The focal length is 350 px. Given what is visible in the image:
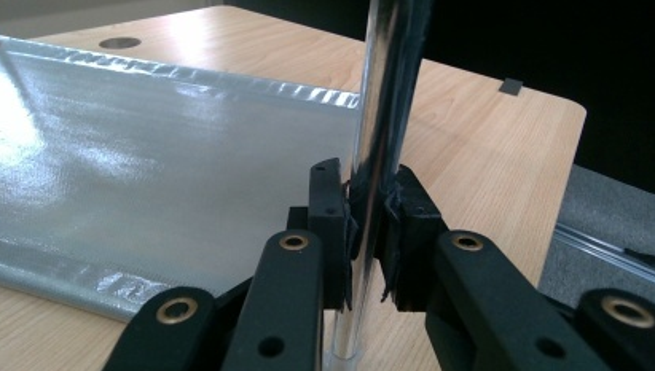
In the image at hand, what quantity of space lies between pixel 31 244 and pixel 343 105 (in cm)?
26.0

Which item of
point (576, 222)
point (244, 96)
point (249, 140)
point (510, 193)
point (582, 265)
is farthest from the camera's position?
point (576, 222)

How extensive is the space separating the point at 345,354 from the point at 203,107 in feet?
0.864

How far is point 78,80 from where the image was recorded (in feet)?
1.138

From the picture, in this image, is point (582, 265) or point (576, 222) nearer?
point (582, 265)

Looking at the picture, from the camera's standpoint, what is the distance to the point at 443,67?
45.3cm

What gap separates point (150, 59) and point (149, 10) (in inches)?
59.39

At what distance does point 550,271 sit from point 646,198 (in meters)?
0.705

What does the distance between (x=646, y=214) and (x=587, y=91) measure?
688 mm

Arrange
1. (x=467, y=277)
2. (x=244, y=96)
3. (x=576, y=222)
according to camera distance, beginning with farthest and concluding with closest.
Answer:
(x=576, y=222), (x=244, y=96), (x=467, y=277)

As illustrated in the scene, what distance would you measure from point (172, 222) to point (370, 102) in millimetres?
170

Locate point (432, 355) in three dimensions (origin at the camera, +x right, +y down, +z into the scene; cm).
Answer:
(4.7, 7.6, 15.3)

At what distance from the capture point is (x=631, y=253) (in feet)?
3.733

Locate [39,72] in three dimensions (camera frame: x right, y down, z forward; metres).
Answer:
(-0.301, -0.118, 0.354)

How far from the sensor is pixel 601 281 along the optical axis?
1046 mm

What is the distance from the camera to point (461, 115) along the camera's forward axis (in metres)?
0.343

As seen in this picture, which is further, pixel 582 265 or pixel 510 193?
pixel 582 265

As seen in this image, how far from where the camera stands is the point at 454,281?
0.066 metres

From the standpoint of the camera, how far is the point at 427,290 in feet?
0.277

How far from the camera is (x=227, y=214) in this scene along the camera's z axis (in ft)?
0.698

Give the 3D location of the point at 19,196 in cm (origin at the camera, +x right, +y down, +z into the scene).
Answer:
(-19.3, 0.7, 21.2)

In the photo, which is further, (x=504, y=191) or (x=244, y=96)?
(x=244, y=96)

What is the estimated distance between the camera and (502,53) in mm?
1003
